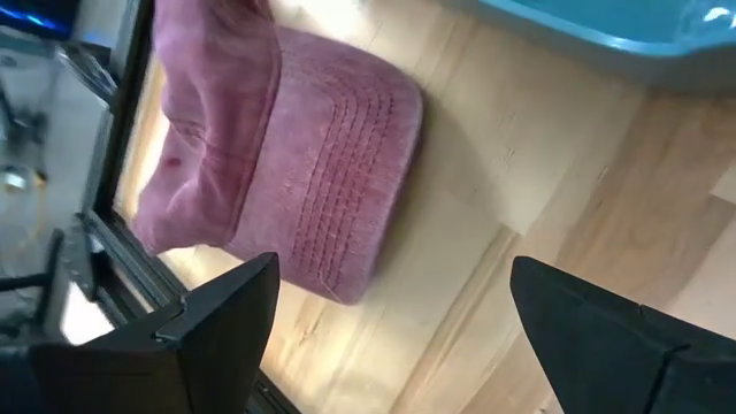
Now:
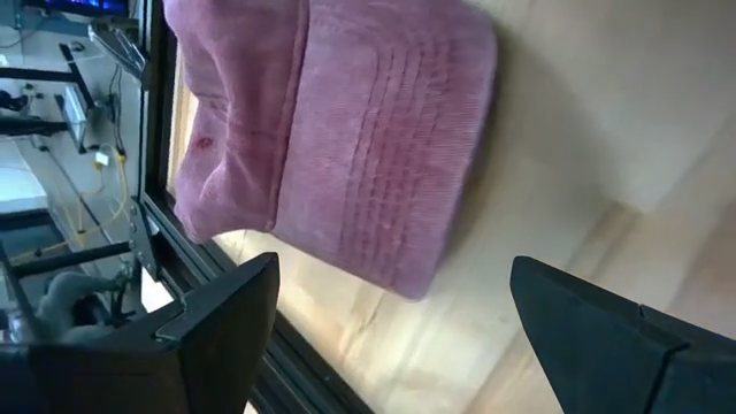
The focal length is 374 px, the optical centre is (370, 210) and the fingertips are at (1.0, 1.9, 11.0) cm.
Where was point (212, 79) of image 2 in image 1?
[193, 109]
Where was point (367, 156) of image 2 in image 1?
[322, 179]
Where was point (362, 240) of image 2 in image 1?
[312, 249]
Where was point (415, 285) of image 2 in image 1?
[354, 288]
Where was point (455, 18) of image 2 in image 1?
[395, 83]
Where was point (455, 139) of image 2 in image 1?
[390, 170]
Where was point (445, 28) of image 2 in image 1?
[387, 89]
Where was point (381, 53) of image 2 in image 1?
[337, 103]
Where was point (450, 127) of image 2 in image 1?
[386, 160]
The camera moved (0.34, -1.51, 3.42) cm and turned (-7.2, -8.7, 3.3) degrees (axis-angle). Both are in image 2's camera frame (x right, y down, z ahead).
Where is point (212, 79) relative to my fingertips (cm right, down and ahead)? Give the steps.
Same point in image 1: (193, 109)
Lens distortion: small
Without the rotation = (193, 109) rotated by (7.2, 8.7, -3.3) degrees = (246, 73)
Shift in x = 246 - 212 = 34 px
Pixels from centre = 246 - 370 = -124 px
Depth = (focal length · move right - pixels from centre · move ahead) / shift = (374 · 0.34 - (-124) · 3.42) / 34 = (127.16 - (-424.08)) / 34 = 551.24 / 34 = 16.2 cm
Right of the camera = (x - centre x) · depth / focal length = (212 - 370) · 16.2 / 374 = -6.8 cm
Down from the camera = (y - centre y) · depth / focal length = (79 - 210) · 16.2 / 374 = -5.7 cm
From the fingertips = (right, down, depth) - fingertips = (-6.8, -5.7, 16.2) - (1.0, 1.9, 11.0) = (-7.8, -7.6, 5.2) cm
If I closed now, would that point be between the fingertips? no
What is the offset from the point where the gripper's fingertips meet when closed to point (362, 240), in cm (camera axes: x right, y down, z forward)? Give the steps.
Same point in image 1: (312, 249)
Lens distortion: small
Without the rotation = (312, 249) rotated by (7.2, 8.7, -3.3) degrees = (370, 203)
Shift in y = 203 - 240 = -37 px
Pixels from centre = 203 - 210 = -7 px
Depth = (focal length · move down - pixels from centre · move ahead) / shift = (374 · (-1.51) - (-7) · 3.42) / (-37) = (-564.74 - (-23.94)) / (-37) = -540.8 / (-37) = 14.6 cm
Right of the camera = (x - centre x) · depth / focal length = (362 - 370) · 14.6 / 374 = -0.3 cm
Down from the camera = (y - centre y) · depth / focal length = (240 - 210) · 14.6 / 374 = 1.2 cm
From the fingertips = (right, down, depth) - fingertips = (-0.3, 1.2, 14.6) - (1.0, 1.9, 11.0) = (-1.3, -0.7, 3.6) cm
If I closed now, would that point be between the fingertips? no
